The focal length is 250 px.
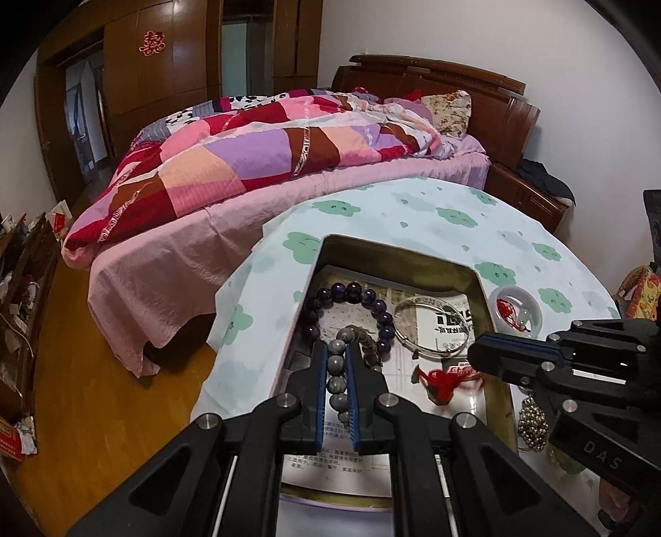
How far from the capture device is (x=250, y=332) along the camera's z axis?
0.650 feet

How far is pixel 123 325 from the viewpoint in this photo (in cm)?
55.6

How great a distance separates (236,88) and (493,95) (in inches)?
130.64

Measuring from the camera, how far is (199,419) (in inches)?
2.50

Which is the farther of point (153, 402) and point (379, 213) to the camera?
point (153, 402)

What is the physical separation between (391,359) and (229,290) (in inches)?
7.80

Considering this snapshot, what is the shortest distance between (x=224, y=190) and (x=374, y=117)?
0.886 metres

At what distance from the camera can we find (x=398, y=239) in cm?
30.6

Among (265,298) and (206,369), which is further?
(206,369)

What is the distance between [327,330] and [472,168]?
4.471 feet

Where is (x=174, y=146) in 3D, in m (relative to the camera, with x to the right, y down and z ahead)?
(-0.562, -0.490, 0.675)

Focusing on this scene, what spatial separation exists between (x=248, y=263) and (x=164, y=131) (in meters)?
1.345

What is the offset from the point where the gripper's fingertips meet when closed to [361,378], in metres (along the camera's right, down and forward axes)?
(0.011, 0.001, -0.038)

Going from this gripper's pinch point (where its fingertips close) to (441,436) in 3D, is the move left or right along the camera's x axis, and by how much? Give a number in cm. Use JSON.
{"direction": "right", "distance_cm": 3.4}

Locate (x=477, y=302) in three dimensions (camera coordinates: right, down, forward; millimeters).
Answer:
(130, 16, 202)

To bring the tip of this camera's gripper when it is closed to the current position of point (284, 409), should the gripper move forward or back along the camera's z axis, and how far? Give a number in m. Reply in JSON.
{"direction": "back", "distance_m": 0.057}

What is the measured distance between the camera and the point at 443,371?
181mm

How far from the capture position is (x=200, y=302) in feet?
2.264

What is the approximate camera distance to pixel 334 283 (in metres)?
0.223

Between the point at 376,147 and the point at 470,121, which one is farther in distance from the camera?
the point at 470,121

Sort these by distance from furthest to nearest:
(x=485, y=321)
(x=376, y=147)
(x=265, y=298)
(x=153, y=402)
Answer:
1. (x=376, y=147)
2. (x=153, y=402)
3. (x=265, y=298)
4. (x=485, y=321)

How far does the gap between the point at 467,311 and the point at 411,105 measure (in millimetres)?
1523

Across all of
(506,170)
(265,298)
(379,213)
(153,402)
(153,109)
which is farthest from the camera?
(153,109)

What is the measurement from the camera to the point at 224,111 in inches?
51.69

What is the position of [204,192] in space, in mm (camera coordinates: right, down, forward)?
(-345, -247, 588)

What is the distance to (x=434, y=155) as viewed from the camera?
3.399ft

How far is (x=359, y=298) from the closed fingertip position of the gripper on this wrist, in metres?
0.102
